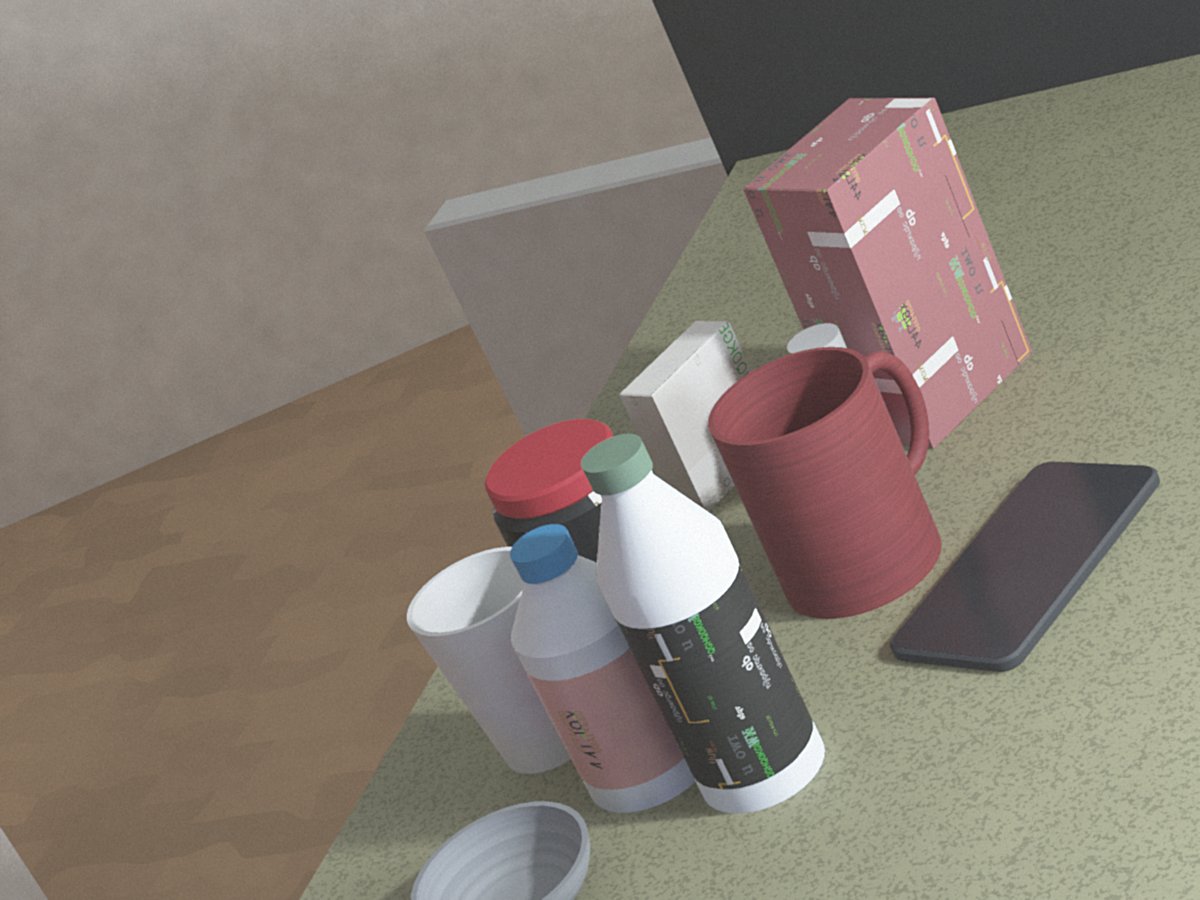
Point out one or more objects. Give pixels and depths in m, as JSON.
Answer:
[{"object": "box", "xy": [893, 254], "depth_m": 1.423}, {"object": "bottle", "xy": [699, 636], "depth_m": 1.196}]

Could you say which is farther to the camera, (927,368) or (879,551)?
(927,368)

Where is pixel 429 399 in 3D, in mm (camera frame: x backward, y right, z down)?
(-3844, -251, -74)

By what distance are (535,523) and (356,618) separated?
2.00 meters

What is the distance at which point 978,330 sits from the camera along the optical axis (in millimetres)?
1474

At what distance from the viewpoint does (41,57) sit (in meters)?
3.77

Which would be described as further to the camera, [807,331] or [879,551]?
[807,331]

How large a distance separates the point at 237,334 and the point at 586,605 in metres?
2.81

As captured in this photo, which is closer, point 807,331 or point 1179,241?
point 807,331

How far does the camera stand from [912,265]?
4.702 feet

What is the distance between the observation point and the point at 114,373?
4.00m

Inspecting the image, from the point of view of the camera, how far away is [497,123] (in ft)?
12.74

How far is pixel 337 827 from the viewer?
2.96 metres

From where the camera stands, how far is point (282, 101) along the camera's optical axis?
383.6 centimetres

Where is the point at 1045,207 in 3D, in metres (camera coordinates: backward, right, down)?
(-1.657, 0.282, -0.154)

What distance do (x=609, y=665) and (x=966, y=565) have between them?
0.680 ft

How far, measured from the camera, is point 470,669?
4.288ft
